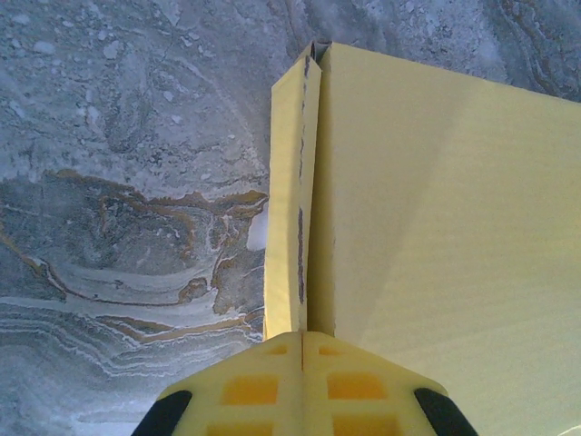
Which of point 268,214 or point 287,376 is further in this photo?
point 268,214

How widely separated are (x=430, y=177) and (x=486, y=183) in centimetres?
2.5

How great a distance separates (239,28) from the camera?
0.112 meters

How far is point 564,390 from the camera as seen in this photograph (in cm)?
15.4

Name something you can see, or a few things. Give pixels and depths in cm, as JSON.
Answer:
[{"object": "table", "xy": [119, 183], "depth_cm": 10.3}, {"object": "paper box", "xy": [436, 227], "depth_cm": 11.0}]

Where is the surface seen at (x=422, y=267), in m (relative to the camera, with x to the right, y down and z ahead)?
(0.039, 0.015, 0.109)

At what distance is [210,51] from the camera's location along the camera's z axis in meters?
0.109

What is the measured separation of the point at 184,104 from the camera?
108 millimetres

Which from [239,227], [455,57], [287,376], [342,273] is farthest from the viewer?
[455,57]

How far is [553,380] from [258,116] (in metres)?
0.161

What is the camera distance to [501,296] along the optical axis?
12.6cm

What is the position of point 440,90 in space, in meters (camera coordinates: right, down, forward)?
(0.045, -0.040, 0.110)

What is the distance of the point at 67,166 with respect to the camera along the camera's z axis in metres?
0.097

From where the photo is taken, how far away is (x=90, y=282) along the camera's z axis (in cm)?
10.2

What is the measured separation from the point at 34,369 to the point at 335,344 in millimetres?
84

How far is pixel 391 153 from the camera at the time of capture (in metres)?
0.102

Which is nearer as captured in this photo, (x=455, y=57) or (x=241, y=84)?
(x=241, y=84)

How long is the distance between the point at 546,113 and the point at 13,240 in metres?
0.179
